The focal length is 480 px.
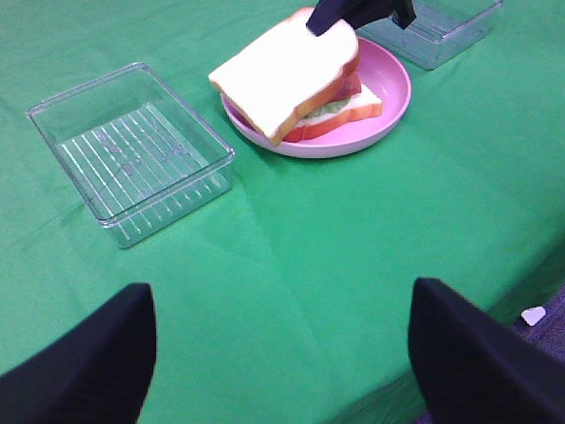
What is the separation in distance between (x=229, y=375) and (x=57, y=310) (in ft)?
0.50

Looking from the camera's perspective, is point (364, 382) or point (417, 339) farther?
point (364, 382)

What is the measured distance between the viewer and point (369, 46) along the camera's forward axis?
0.57 m

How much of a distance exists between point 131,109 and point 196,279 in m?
0.25

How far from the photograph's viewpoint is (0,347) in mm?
380

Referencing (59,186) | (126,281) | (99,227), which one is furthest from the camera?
(59,186)

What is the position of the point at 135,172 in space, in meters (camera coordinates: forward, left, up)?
(0.491, 0.151, 0.041)

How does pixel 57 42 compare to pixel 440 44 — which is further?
pixel 57 42

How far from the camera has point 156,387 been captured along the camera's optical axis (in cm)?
35.9

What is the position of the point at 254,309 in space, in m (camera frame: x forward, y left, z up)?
(0.395, 0.023, -0.079)

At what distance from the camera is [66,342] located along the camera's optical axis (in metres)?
0.09

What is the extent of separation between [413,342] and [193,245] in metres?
0.33

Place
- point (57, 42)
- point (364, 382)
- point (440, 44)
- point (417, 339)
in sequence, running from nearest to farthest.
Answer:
1. point (417, 339)
2. point (364, 382)
3. point (440, 44)
4. point (57, 42)

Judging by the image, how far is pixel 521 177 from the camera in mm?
477

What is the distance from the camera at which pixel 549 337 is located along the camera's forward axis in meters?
1.11

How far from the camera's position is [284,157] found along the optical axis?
1.636 feet

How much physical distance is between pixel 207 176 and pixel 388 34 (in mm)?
330

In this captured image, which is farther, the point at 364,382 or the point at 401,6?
the point at 401,6

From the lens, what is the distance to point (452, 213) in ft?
1.48

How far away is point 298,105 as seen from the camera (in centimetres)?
45.5

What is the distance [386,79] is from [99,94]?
324 millimetres

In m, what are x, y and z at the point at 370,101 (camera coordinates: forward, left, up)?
(0.518, -0.096, 0.121)

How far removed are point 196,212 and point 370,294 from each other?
179mm
